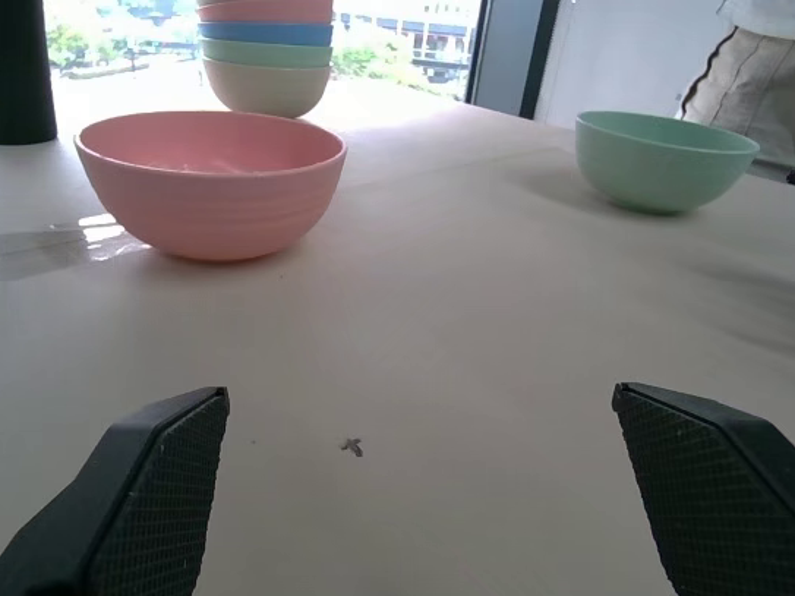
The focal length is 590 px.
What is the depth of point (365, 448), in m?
0.184
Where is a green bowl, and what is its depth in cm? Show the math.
Pixel: (218, 50)
Endpoints: (203, 50), (330, 59)
Size in pixels = √((330 - 203)² + (59 - 50)²) = 127 px
Real size ≈ 11.4 cm
Depth = focal length × real size / size in pixels = 590 × 11.4 / 127 = 53.0 cm
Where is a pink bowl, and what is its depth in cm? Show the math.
Pixel: (173, 204)
Endpoints: (92, 185), (336, 185)
Size in pixels = 336 - 92 = 244 px
Real size ≈ 10.8 cm
Depth = focal length × real size / size in pixels = 590 × 10.8 / 244 = 26.1 cm
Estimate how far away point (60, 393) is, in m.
0.194
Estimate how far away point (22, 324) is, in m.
0.230
